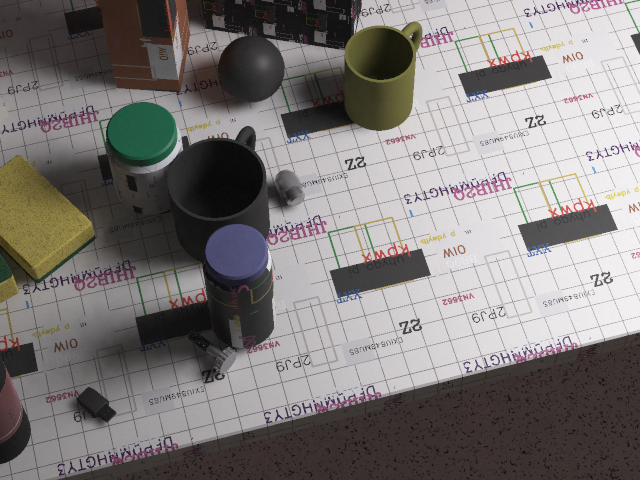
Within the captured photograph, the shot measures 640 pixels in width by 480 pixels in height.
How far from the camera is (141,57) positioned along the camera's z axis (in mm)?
1482

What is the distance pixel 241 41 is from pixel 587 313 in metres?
0.428

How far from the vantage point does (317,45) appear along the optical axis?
5.100 ft

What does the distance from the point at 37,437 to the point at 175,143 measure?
0.968ft

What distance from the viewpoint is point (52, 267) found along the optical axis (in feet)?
4.640

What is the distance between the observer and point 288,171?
1.451m

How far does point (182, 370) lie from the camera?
1369mm

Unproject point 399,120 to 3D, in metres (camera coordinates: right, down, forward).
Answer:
(0.079, -0.119, 1.497)

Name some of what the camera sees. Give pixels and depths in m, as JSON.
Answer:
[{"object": "jar", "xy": [142, 155], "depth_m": 1.371}, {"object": "plug", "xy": [289, 187], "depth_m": 1.446}]

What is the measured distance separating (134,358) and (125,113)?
227 mm

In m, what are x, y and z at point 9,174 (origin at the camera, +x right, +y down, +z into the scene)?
(-0.299, -0.063, 1.444)

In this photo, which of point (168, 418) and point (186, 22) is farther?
point (186, 22)

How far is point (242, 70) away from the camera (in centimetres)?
146.8

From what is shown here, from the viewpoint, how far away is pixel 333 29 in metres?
1.526

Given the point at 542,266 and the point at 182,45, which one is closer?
the point at 542,266

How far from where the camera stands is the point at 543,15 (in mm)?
1574

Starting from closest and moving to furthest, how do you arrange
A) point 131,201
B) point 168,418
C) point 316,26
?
point 168,418
point 131,201
point 316,26

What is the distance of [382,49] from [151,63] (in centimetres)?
23.0
